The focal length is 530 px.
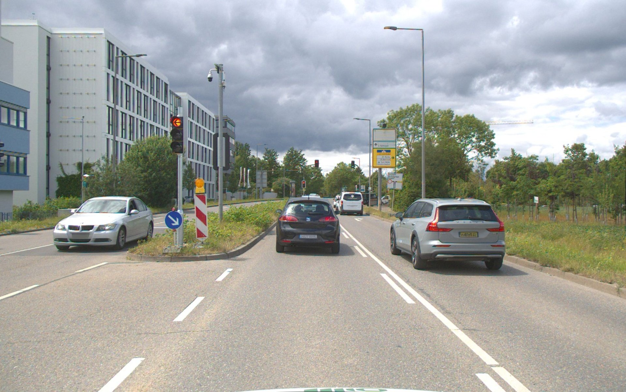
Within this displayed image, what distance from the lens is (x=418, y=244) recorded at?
11.3 meters

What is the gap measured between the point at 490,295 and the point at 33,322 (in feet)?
21.0

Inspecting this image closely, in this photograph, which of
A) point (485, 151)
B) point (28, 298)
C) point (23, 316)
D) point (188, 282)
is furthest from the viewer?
point (485, 151)

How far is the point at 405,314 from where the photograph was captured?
6.94 meters

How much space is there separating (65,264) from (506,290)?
924cm

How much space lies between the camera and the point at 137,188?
4071cm

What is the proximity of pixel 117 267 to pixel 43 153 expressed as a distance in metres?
52.9

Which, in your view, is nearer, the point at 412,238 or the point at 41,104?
the point at 412,238

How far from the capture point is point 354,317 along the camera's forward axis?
22.3 feet

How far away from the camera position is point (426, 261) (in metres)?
10.9

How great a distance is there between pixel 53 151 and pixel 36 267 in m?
52.9

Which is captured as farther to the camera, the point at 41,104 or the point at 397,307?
the point at 41,104

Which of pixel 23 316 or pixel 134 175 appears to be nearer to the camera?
pixel 23 316

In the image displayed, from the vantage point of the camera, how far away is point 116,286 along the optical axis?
28.5ft

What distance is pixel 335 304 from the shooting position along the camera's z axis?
763cm

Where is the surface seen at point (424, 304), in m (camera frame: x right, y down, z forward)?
(1.52, 1.52, 7.52)

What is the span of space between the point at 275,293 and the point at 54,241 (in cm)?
1224

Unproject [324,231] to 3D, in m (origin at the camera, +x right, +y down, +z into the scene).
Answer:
(0.17, 0.94, 13.39)

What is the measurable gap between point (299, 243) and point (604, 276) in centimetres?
689

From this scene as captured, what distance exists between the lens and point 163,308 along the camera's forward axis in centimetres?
712

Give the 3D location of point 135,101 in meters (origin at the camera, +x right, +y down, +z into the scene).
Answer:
(-23.67, -11.29, 68.31)

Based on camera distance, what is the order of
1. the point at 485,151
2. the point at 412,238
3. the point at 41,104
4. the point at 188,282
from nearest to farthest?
1. the point at 188,282
2. the point at 412,238
3. the point at 41,104
4. the point at 485,151

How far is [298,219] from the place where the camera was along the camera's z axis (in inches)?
529
